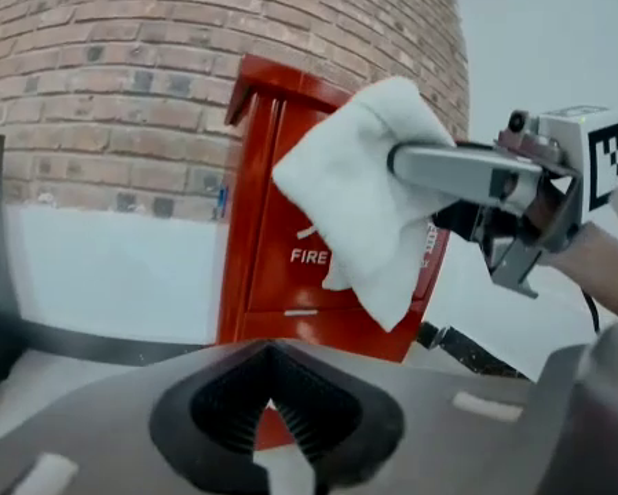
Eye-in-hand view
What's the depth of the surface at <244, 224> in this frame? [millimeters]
164 mm
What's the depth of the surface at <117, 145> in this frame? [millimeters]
261 mm
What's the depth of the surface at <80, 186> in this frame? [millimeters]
244 mm
